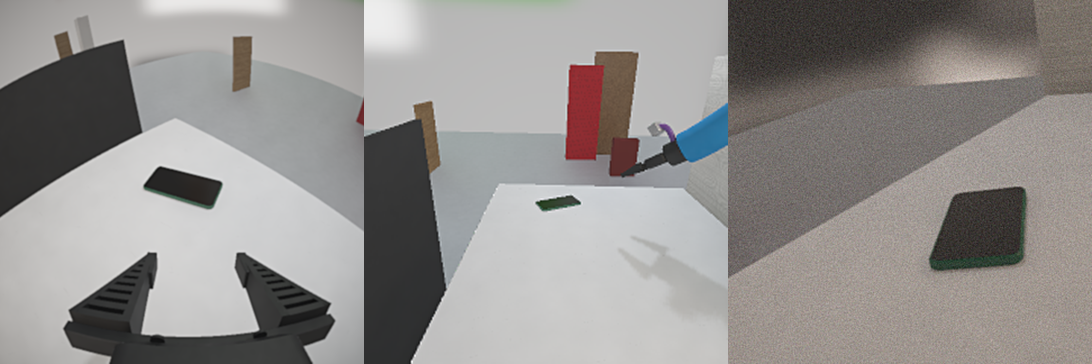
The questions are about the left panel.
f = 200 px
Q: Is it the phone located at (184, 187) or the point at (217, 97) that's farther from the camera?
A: point at (217, 97)
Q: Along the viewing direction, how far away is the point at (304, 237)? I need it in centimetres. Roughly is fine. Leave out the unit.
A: 28
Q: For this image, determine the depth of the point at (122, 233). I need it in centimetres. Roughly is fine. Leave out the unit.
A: 32
